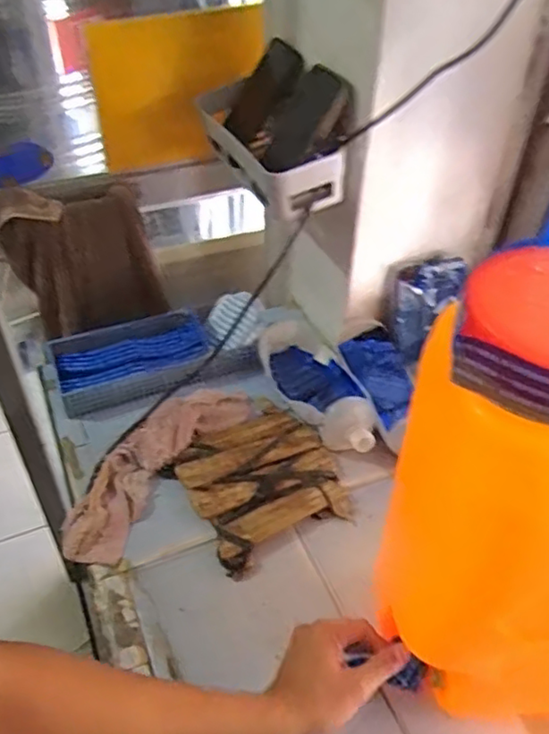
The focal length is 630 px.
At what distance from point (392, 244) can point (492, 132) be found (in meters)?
0.182

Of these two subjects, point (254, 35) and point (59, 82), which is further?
point (59, 82)

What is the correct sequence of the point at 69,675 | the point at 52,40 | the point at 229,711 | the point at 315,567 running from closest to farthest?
the point at 69,675 < the point at 229,711 < the point at 315,567 < the point at 52,40

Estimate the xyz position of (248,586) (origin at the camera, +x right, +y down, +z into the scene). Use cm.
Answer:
(-2.9, 24.3, 69.9)

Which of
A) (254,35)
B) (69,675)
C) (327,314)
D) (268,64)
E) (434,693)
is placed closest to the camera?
(69,675)

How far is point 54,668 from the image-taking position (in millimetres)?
429

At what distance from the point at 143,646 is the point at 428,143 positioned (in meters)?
0.648

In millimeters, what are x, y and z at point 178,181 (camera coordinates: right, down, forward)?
(-157, -302, 1031)

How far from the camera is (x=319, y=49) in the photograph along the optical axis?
758 mm

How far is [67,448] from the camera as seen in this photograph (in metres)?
0.839

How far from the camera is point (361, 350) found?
0.943 meters

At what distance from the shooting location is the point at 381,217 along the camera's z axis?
2.696 feet

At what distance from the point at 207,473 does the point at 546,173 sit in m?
0.574

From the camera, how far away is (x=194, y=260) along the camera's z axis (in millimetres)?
1163

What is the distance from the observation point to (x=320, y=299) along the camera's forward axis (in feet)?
3.491

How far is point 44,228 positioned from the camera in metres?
0.928

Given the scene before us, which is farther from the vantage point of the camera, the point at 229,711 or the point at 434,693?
the point at 434,693

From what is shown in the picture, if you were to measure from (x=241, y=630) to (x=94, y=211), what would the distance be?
2.138 ft

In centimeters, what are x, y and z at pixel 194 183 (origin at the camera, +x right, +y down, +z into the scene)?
(-13.2, -30.2, 104.1)

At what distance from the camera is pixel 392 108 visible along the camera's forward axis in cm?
69.2

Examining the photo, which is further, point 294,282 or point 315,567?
point 294,282

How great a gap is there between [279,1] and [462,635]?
0.776 metres

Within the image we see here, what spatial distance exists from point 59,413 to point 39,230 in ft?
0.904
